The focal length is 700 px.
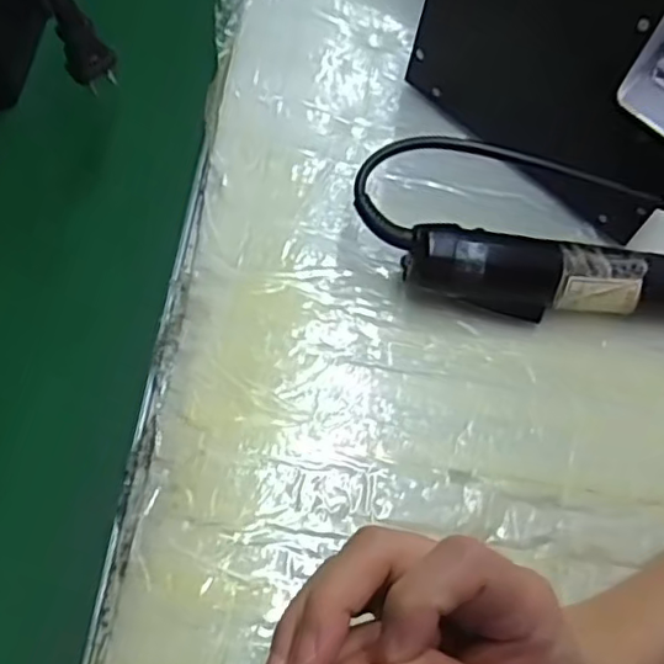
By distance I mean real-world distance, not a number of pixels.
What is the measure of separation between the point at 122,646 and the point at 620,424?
295mm

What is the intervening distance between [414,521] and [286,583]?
7.5 cm

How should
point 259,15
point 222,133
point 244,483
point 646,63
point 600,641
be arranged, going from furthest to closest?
point 259,15 → point 222,133 → point 646,63 → point 244,483 → point 600,641

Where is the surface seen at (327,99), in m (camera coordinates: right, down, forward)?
(-0.004, -0.145, 0.489)

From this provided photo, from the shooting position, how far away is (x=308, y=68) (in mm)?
500

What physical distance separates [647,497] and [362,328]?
18.3cm

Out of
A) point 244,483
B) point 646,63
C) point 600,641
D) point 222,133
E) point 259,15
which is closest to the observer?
point 600,641

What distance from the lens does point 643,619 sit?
0.947 feet

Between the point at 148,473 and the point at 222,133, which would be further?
the point at 222,133

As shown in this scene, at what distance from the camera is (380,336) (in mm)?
408

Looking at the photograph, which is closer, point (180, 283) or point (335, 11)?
point (180, 283)

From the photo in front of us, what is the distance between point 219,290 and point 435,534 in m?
0.183

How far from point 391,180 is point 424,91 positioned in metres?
0.073

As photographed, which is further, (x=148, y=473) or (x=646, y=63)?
(x=646, y=63)

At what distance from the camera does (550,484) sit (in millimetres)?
378

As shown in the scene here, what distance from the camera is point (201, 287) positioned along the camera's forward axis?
415mm

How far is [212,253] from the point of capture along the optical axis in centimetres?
42.4

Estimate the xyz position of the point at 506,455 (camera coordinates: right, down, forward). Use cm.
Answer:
(9.6, 7.0, 38.3)

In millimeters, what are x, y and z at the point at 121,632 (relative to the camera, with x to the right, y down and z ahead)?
(-102, 146, 318)

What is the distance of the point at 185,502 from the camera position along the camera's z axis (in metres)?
0.348

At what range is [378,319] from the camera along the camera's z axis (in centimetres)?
41.5

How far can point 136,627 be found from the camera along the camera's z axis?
1.044ft

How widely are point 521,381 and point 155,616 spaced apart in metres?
0.237
